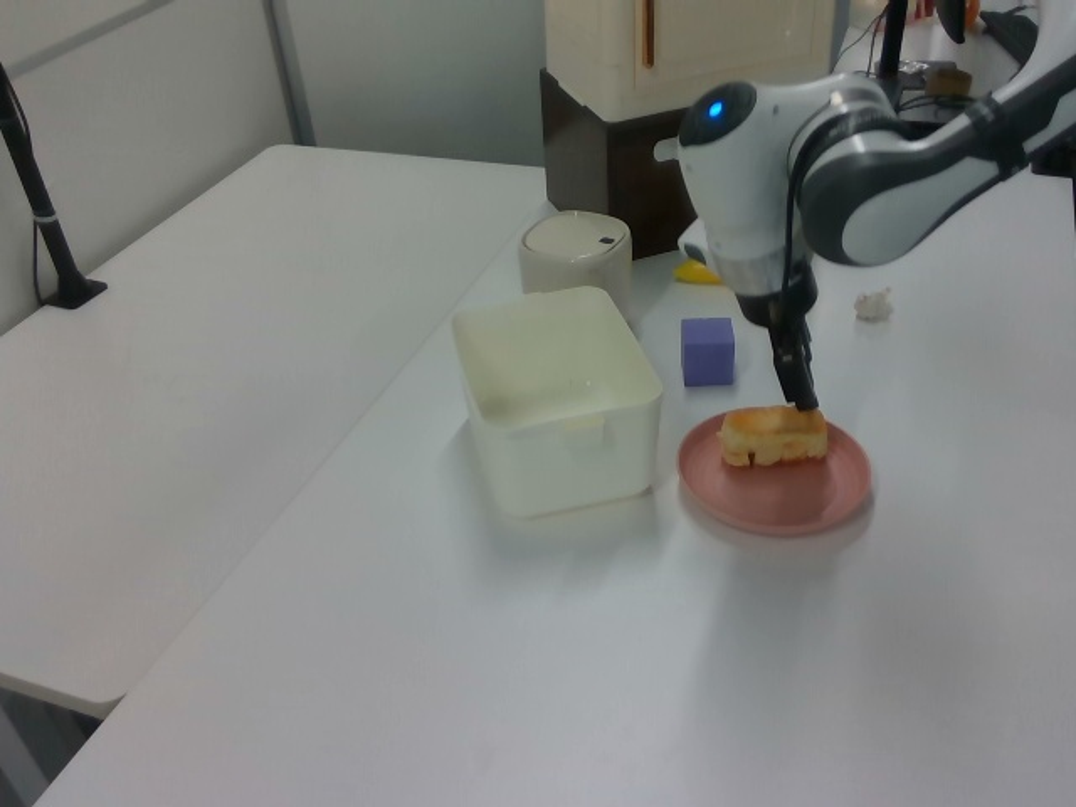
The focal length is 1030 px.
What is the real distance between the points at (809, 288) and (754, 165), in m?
0.17
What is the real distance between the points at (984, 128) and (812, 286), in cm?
24.6
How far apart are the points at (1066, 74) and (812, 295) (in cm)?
29.6
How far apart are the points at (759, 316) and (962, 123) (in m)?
0.27
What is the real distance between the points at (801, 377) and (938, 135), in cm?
28.1
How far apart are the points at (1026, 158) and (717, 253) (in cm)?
26.1
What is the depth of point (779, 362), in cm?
97.1
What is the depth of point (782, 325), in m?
0.97
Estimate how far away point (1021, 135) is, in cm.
75.1
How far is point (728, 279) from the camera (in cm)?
94.3
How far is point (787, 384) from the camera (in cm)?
98.6
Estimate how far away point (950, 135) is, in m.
0.76
